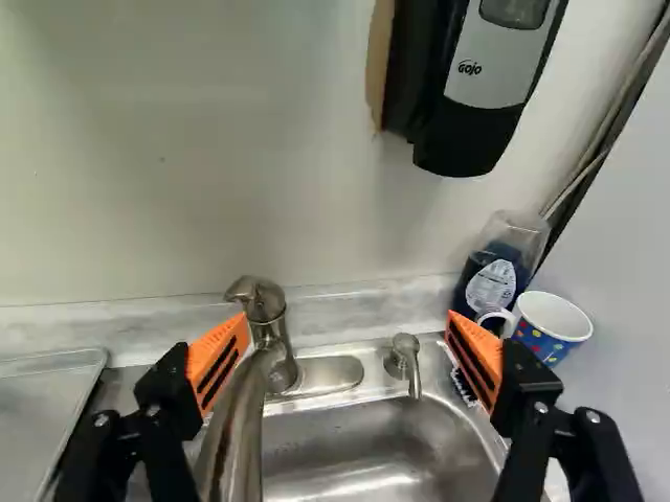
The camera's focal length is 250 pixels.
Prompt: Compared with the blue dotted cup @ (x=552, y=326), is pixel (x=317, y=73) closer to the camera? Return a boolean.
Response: True

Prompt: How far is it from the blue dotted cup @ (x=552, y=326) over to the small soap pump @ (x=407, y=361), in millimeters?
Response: 193 mm or so.

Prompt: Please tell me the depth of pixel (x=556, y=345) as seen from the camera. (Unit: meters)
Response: 0.310 m.

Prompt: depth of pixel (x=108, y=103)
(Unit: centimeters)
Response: 23.4 cm.

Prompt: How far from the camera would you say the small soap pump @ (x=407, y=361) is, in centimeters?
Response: 35.3 cm from the camera.

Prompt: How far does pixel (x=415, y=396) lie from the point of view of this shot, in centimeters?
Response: Estimated at 31.7 cm.

